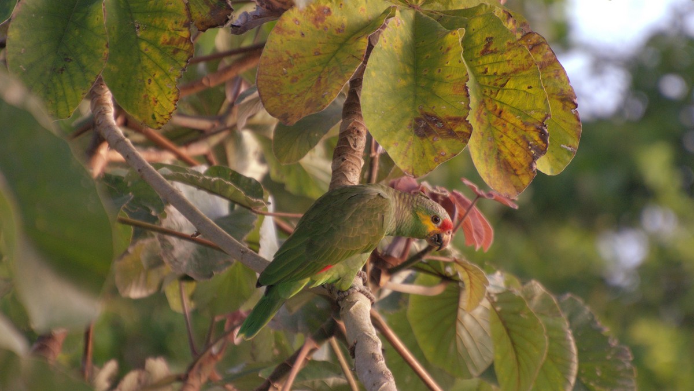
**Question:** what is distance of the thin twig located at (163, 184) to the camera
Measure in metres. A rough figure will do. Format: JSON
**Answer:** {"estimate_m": 1.21}

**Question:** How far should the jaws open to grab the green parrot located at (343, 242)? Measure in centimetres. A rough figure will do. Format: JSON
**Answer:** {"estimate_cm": 12}

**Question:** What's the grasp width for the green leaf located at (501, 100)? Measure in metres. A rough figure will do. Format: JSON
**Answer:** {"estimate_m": 0.10}

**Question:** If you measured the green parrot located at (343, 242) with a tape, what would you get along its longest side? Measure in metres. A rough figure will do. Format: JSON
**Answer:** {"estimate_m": 0.35}

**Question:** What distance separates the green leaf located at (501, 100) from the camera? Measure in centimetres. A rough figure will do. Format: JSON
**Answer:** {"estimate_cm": 118}

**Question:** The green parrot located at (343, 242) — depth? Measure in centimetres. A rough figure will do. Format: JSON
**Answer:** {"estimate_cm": 140}

